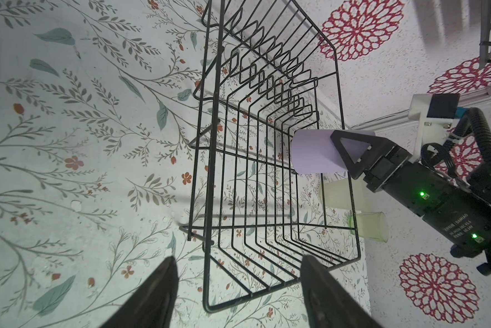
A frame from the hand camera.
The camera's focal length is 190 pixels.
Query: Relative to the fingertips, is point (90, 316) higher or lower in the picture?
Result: Lower.
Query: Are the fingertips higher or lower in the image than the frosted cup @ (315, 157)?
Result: Lower.
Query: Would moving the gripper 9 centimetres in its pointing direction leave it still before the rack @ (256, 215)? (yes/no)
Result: Yes.
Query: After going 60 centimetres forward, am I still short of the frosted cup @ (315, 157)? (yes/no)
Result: No.
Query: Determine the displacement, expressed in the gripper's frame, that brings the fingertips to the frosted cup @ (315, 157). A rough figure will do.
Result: 14 centimetres right, 6 centimetres down, 24 centimetres forward.
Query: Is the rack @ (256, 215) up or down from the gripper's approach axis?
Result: Down.
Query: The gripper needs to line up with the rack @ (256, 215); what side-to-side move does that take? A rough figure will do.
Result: 3 centimetres right.
